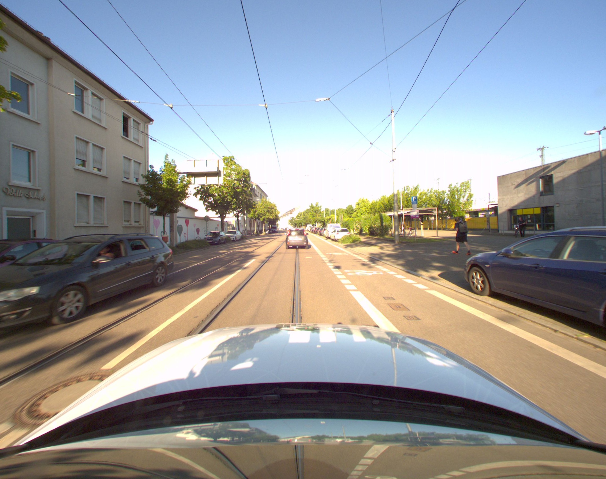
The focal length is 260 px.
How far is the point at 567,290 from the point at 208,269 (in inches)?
372

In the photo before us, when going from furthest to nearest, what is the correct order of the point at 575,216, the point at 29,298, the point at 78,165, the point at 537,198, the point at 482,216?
the point at 482,216, the point at 537,198, the point at 575,216, the point at 78,165, the point at 29,298

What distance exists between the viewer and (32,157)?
37.7 feet

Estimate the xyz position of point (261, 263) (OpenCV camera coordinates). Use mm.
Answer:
(-1833, 1021, 11045)

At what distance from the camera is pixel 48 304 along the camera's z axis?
13.9ft

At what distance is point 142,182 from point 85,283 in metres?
17.9

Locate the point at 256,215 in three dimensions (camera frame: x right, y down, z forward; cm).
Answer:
(-1028, -521, 5584)

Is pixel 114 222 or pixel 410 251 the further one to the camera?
pixel 114 222

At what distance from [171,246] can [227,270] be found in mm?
2264

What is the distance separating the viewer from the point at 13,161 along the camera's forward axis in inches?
414

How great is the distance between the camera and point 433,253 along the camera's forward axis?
1309cm

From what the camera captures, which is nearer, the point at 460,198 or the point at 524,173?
the point at 524,173

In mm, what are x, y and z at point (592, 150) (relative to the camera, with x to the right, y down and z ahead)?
(23195, -7059, 21244)

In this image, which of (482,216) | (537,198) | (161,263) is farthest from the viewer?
(482,216)

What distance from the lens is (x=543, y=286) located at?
4.41m

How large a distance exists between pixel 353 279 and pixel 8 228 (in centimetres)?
1460

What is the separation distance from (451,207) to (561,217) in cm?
1945

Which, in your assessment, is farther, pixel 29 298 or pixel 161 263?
pixel 161 263

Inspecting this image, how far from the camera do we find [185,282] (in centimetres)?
753

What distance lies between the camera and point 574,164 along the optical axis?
2271 centimetres

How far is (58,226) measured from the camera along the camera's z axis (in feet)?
41.2

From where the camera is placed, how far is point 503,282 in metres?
5.25

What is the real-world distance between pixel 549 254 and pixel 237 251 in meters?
15.7
